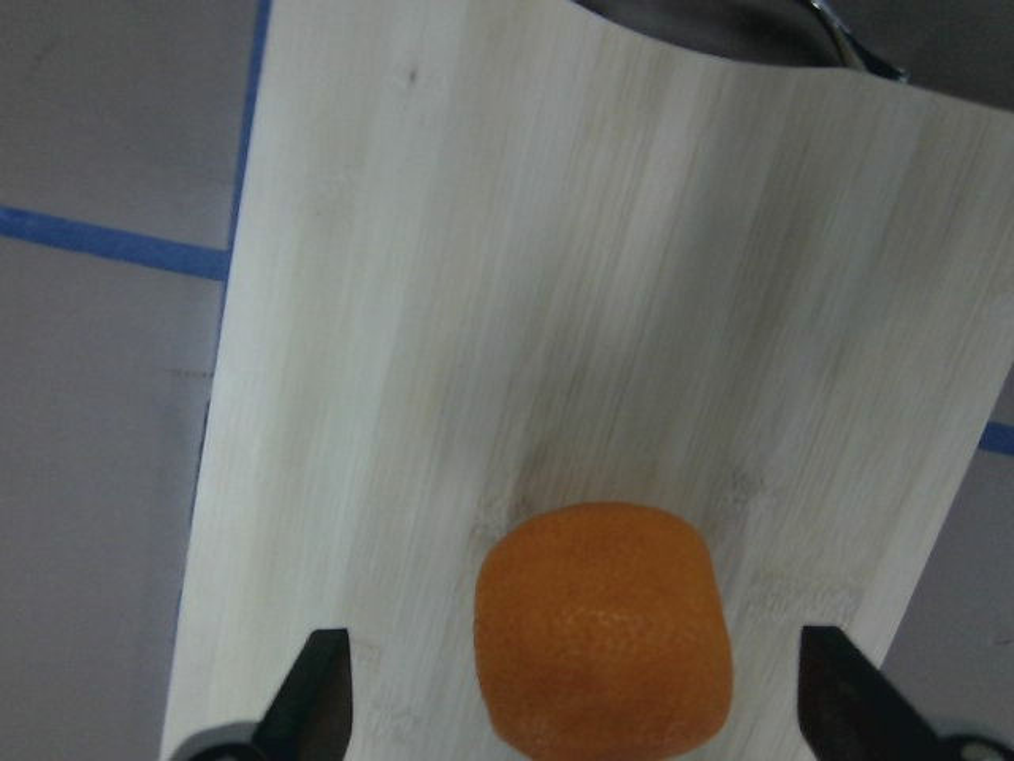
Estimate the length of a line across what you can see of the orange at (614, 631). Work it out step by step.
Actual span ≈ 6.7 cm
Edge pixels: (474, 631), (726, 631)
Span in the image = 726 - 474 = 252 px
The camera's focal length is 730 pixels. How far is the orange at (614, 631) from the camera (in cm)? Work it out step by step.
Depth = focal length × actual span / span in the image = 730 × 6.7 / 252 = 19.4 cm
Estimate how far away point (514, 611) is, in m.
0.191
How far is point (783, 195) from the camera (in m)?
0.217
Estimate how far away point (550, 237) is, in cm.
22.2
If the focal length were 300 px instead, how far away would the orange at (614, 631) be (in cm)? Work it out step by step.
Depth = focal length × actual span / span in the image = 300 × 6.7 / 252 = 8.0 cm
